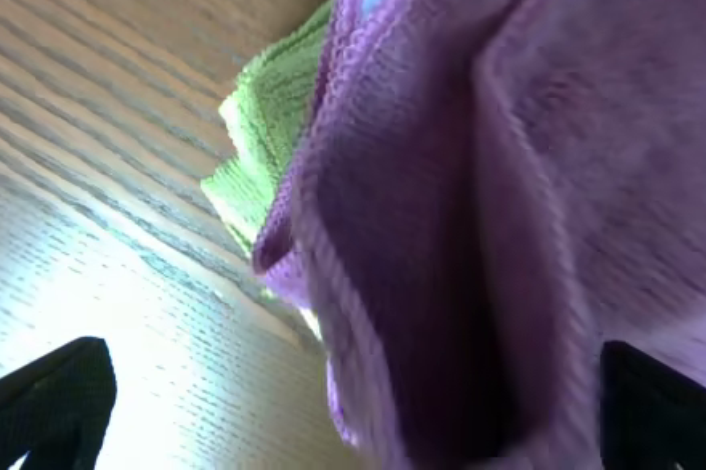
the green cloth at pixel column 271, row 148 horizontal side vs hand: Left
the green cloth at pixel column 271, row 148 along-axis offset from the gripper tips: 0.080 m
